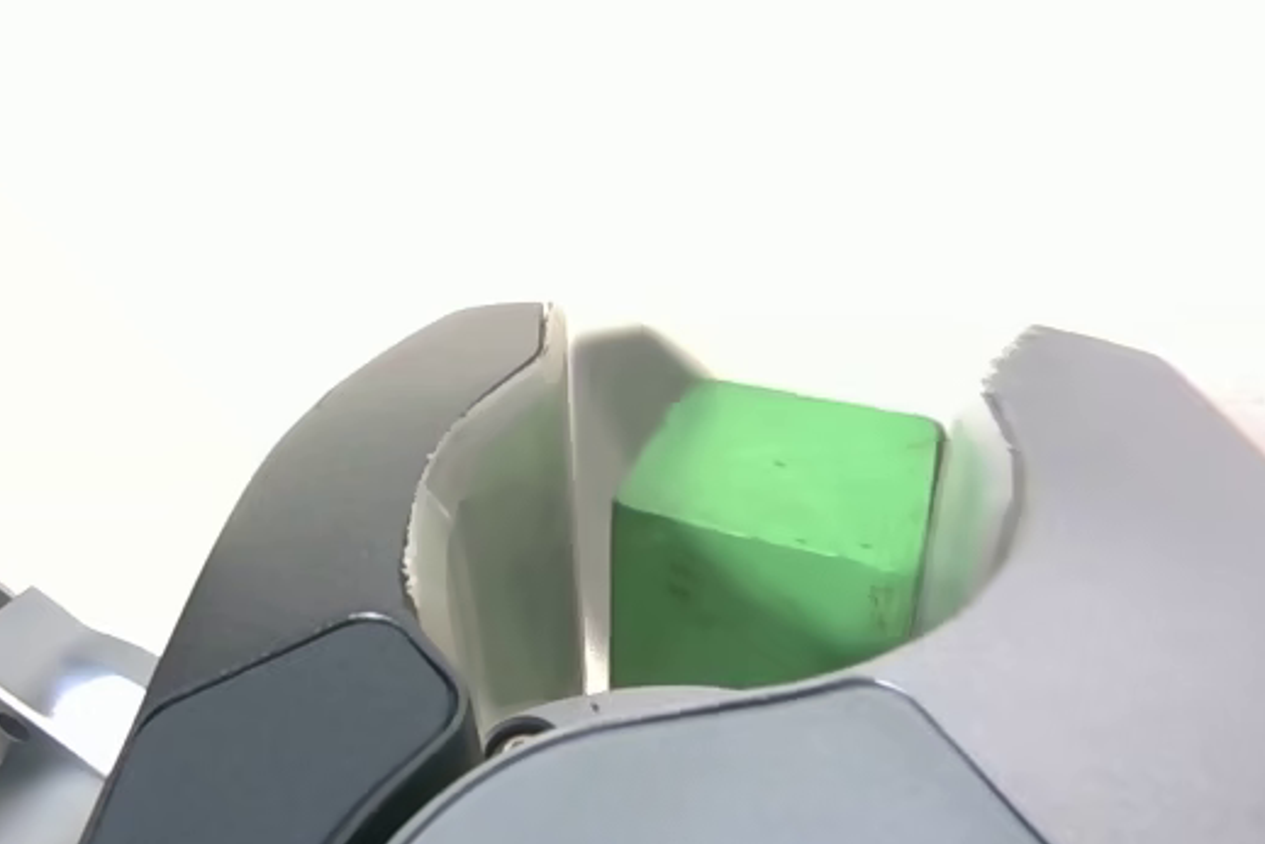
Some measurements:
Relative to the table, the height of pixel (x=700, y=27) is 0.0cm.
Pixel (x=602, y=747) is 9.6cm above the table.
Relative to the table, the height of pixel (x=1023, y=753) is 8.9cm.
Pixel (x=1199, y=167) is 0.0cm above the table.
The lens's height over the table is 13.4cm.
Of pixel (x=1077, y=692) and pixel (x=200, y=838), pixel (x=200, y=838) is higher.
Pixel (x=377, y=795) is 10.1cm above the table.
